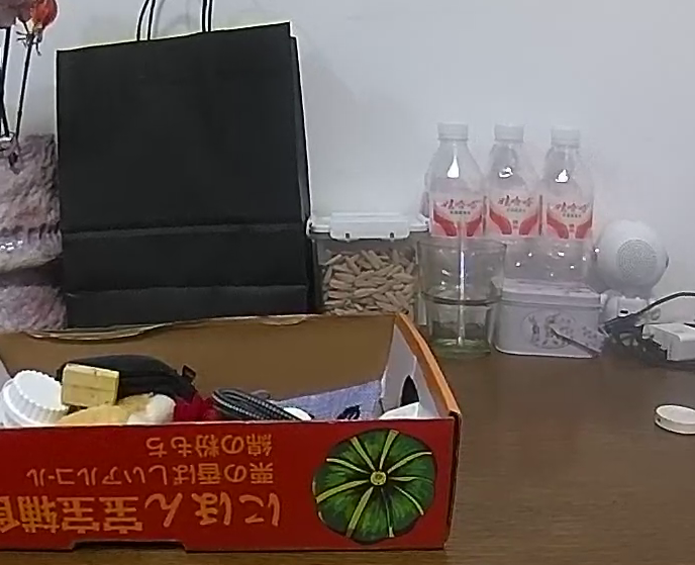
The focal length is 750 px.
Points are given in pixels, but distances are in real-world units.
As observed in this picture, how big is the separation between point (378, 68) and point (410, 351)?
1.471ft

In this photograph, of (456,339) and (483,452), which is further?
(456,339)

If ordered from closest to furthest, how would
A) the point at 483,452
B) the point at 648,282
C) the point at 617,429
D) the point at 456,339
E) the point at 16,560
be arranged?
the point at 16,560, the point at 483,452, the point at 617,429, the point at 456,339, the point at 648,282

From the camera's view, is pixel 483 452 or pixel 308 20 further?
pixel 308 20

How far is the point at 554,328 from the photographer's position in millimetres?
741

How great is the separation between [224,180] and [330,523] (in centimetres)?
46.9

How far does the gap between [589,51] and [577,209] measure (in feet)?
0.647

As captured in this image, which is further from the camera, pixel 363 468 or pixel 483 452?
pixel 483 452

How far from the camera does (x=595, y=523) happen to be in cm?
39.4

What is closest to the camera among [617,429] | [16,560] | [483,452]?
[16,560]

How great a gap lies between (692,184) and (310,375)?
56.5 cm

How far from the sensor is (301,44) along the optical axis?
2.755 feet

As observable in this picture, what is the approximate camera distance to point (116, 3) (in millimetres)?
833

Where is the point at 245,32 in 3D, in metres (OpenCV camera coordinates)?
(-0.093, -0.256, 0.728)

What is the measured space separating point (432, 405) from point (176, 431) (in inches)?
5.50

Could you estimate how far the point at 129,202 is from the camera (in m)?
0.762

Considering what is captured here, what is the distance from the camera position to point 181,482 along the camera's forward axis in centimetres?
34.8

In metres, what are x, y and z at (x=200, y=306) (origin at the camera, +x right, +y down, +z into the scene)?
(-0.151, 0.024, 0.769)

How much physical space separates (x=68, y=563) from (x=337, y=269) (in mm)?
468

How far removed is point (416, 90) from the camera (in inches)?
33.30

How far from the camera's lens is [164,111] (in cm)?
74.9

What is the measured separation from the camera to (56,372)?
1.865ft

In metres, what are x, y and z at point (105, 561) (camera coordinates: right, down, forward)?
(-0.122, 0.139, 0.348)
